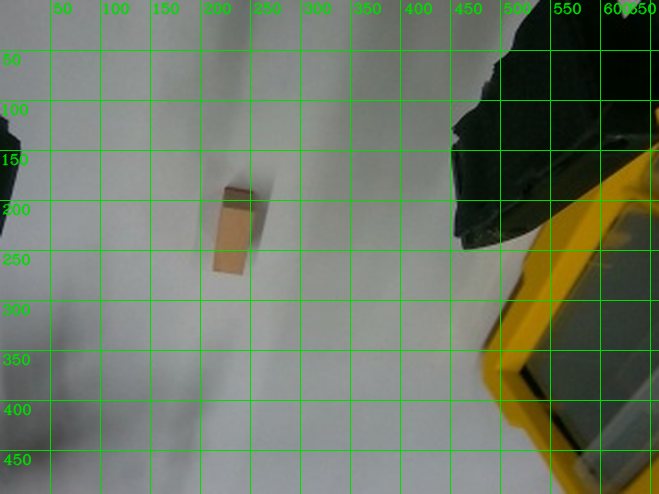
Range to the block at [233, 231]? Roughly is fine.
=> 8 in
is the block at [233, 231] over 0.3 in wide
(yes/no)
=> Yes
